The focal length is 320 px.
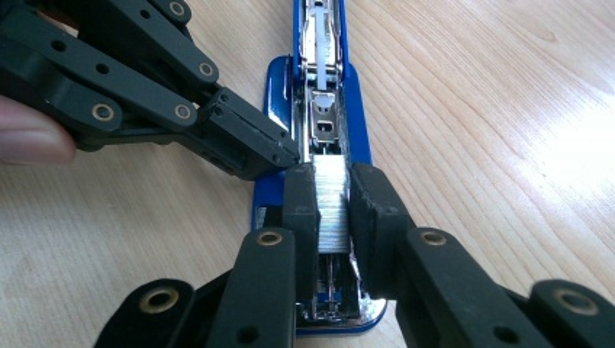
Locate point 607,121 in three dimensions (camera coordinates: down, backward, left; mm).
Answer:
(-33, -194, -186)

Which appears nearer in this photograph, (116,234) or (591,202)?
(116,234)

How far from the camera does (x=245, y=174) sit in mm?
130

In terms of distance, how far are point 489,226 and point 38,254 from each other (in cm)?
20.3

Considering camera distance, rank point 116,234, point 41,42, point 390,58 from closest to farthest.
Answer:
point 41,42, point 116,234, point 390,58

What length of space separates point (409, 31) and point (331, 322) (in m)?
0.181

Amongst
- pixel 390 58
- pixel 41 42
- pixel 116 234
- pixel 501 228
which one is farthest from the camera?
pixel 390 58

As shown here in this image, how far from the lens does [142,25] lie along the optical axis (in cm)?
10.0

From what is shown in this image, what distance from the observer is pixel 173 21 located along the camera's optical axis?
11.1 cm

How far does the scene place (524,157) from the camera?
0.577ft

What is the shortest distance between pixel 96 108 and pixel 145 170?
0.220 feet

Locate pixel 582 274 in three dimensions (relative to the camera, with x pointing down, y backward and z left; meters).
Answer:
(0.050, -0.154, -0.136)

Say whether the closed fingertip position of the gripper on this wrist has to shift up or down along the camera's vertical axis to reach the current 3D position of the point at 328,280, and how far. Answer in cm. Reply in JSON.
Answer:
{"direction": "down", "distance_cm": 2.6}

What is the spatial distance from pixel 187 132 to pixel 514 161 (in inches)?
6.67

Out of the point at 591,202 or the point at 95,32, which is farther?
the point at 591,202

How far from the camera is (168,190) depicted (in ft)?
0.472

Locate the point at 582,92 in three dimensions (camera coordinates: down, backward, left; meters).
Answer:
(-0.052, -0.201, -0.177)

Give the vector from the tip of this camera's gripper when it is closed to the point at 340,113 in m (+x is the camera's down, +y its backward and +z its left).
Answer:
(-0.032, -0.023, -0.005)

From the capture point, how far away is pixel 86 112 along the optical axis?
0.267 feet

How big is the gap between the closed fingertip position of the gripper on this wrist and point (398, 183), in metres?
0.061

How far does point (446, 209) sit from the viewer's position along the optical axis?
15.8 cm

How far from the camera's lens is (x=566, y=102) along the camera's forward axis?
0.643 ft

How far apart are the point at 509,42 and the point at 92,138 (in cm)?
24.3

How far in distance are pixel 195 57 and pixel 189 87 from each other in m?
0.011

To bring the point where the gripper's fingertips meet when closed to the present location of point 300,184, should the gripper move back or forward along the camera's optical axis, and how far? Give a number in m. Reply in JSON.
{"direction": "back", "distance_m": 0.028}

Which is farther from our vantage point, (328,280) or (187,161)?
(187,161)

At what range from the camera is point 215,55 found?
17.5cm
